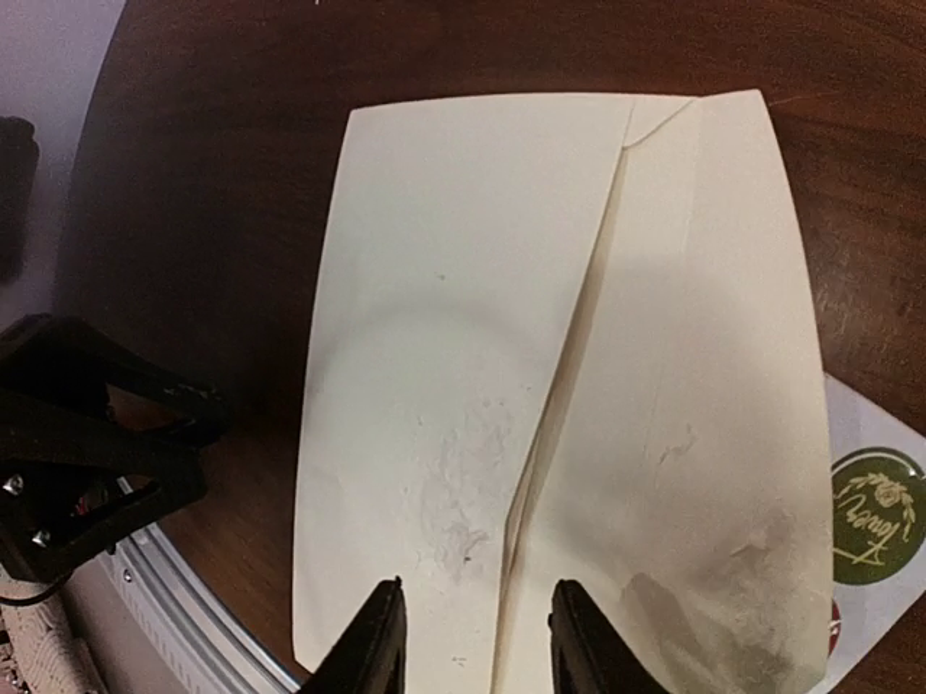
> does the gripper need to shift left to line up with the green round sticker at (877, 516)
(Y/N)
N.
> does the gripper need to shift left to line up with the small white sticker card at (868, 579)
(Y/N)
N.
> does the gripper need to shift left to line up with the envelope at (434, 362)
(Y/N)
Y.
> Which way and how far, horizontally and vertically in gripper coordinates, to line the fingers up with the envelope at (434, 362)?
Left 1.1cm and up 2.9cm.
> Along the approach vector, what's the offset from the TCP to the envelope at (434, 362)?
Around 5.8cm.
